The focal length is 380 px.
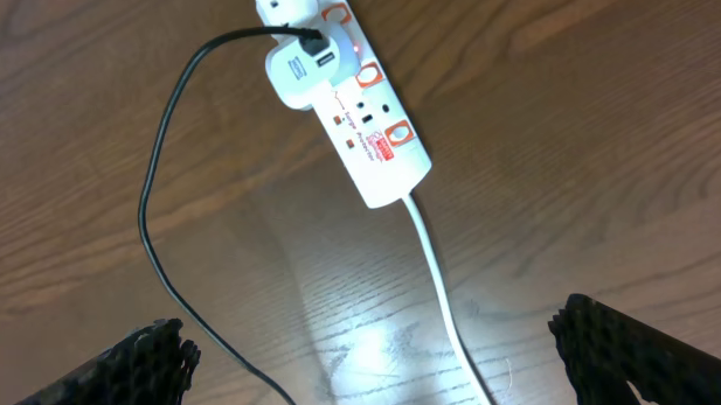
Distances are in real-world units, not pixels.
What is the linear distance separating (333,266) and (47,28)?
0.356 metres

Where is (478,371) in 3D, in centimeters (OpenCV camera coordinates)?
(11.4, 16.4, 36.6)

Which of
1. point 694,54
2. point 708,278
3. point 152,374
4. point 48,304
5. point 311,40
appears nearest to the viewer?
point 152,374

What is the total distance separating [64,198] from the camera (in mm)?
378

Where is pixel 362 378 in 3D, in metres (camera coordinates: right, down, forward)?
(0.002, 0.176, 0.377)

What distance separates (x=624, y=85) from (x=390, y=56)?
199 mm

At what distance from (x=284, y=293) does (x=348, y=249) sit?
0.079m

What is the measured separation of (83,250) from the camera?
384mm

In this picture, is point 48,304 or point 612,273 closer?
point 612,273

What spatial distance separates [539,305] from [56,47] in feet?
1.702

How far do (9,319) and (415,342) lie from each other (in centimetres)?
43.6

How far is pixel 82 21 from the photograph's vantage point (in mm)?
350

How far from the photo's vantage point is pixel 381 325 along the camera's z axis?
1.204ft

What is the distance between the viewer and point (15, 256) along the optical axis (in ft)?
1.286

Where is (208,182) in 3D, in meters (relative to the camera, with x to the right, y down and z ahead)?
(-0.146, -0.019, 0.362)

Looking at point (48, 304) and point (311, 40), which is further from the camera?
point (48, 304)

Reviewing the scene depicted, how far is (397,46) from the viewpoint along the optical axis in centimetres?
33.1

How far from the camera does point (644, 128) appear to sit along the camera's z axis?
32.4cm

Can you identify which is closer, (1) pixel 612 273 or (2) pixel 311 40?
(2) pixel 311 40

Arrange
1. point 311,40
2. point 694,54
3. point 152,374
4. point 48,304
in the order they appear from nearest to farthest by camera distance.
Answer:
1. point 152,374
2. point 311,40
3. point 694,54
4. point 48,304

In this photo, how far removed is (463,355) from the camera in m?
0.363

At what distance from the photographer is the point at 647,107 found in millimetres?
321

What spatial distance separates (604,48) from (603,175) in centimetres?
10.7
